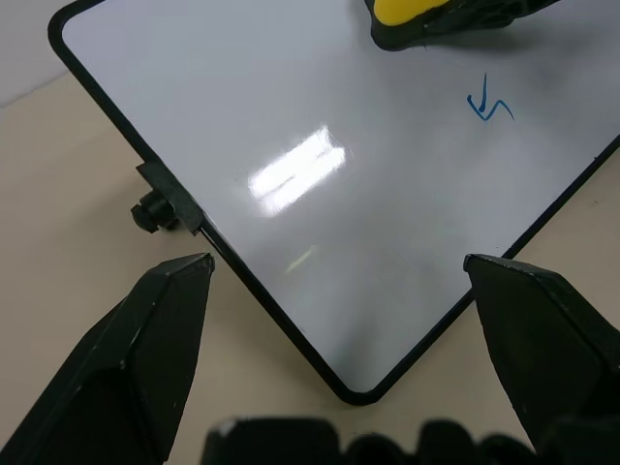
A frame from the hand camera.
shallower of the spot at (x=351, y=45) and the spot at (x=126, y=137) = The spot at (x=126, y=137).
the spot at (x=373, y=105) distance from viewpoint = 16.3 centimeters.
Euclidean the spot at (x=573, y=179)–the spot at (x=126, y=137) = 20.2 centimeters.
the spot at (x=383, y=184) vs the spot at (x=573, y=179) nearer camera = The spot at (x=383, y=184).
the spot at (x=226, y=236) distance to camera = 13.6 centimeters.
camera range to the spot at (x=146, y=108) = 13.7 centimeters.
